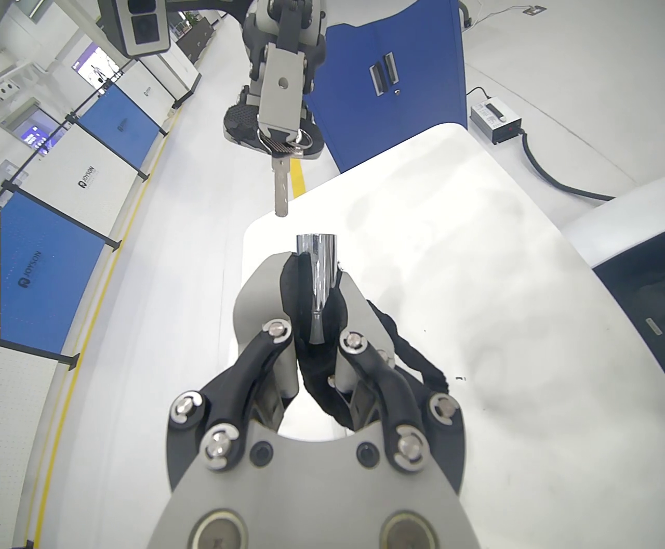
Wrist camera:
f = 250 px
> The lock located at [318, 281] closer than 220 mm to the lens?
yes
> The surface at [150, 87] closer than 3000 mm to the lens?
no
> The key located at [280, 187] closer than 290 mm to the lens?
yes
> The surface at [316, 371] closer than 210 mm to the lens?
yes
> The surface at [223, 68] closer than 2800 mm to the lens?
no
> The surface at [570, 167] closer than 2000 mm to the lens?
yes
